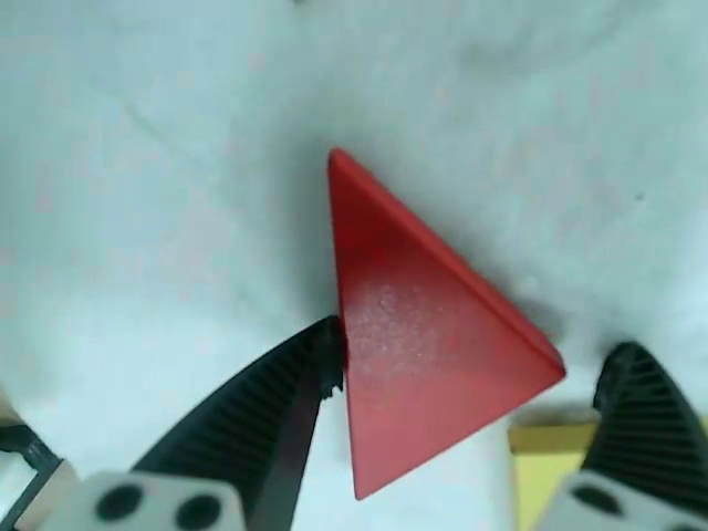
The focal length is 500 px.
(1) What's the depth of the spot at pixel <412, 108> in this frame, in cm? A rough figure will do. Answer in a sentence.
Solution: Along the camera's viewing axis, the spot at pixel <412, 108> is 10 cm out.
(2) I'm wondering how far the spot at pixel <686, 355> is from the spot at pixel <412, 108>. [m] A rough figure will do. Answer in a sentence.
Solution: From the spot at pixel <412, 108> to the spot at pixel <686, 355> it is 0.09 m.
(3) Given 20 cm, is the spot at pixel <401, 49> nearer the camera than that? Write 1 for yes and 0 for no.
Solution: 1
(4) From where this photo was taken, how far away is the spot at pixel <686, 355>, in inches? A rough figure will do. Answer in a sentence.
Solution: Looking through the camera, the spot at pixel <686, 355> is about 5 in away.
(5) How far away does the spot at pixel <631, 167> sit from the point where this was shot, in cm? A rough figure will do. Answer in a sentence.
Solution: The spot at pixel <631, 167> is at a depth of 10 cm.
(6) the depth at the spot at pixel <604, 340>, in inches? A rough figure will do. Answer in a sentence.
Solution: In camera coordinates, the spot at pixel <604, 340> has a depth of 5 in.
